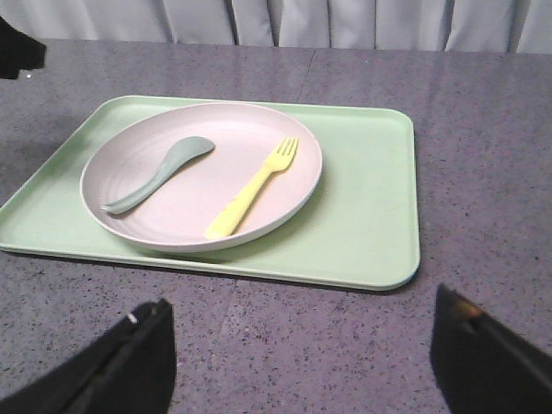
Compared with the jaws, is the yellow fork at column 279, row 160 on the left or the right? left
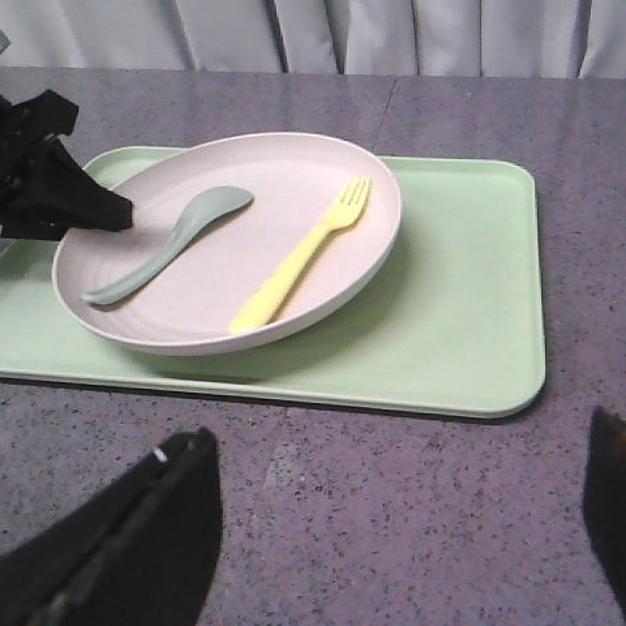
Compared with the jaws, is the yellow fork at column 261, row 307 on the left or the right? left
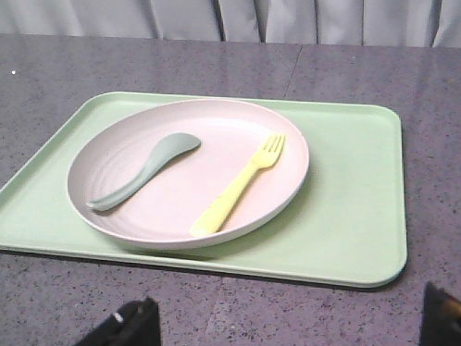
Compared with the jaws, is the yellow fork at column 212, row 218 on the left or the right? left
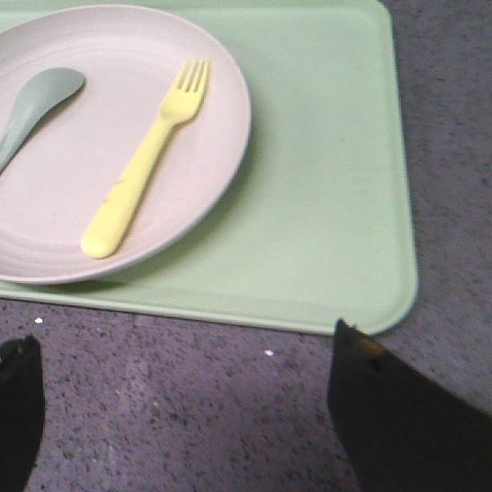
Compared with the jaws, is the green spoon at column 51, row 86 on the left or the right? left
